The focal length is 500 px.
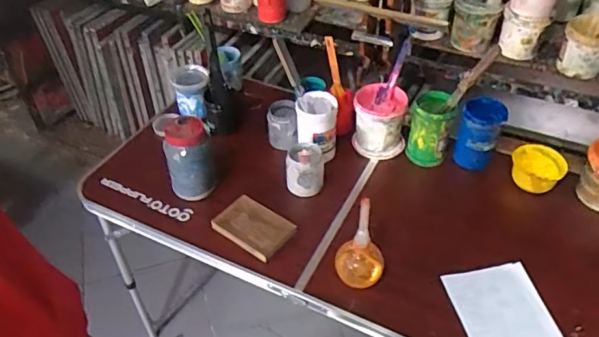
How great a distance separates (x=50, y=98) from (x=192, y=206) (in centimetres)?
130.4

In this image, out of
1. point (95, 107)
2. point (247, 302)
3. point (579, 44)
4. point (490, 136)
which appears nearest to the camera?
point (490, 136)

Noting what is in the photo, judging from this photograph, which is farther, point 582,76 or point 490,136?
point 582,76

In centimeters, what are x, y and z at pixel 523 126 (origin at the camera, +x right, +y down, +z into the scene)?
(93.1, -17.3, 208.3)

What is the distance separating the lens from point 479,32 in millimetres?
1343

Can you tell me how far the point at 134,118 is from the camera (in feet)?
6.365

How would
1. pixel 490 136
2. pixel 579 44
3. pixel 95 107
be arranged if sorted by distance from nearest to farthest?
pixel 490 136 < pixel 579 44 < pixel 95 107

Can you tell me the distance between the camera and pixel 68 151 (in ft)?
6.816

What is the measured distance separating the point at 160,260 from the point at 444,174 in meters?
0.973

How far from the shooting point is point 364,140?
120.5 cm

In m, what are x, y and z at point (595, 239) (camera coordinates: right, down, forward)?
(0.614, 0.147, 1.037)

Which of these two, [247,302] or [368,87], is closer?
[368,87]

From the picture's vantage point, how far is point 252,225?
1.061 m

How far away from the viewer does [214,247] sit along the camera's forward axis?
1025mm

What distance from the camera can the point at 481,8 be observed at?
4.297ft

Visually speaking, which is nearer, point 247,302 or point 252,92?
point 252,92

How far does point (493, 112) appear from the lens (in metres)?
1.099

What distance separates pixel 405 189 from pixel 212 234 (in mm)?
469

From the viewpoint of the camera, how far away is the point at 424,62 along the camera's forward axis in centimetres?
145.7

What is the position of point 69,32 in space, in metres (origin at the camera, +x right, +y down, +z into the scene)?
(-0.826, -0.487, 1.812)

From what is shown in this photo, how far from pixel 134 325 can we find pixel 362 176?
98.7cm

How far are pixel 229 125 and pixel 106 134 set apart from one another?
854 millimetres

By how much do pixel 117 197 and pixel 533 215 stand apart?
92.7 cm
